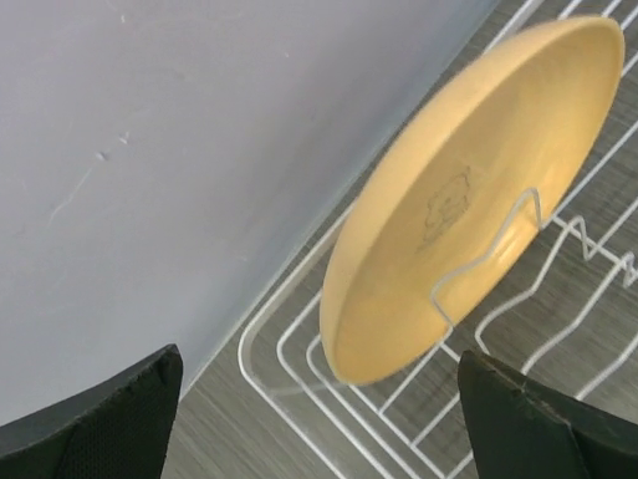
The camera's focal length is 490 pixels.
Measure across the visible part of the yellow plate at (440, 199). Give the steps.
Actual size ≈ 15.8 cm
Edges: (323, 346), (610, 20)
Apparent size = √((610 - 323)² + (346 - 20)²) = 434 px
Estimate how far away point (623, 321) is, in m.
0.303
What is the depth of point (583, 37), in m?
0.176
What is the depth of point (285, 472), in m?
0.359
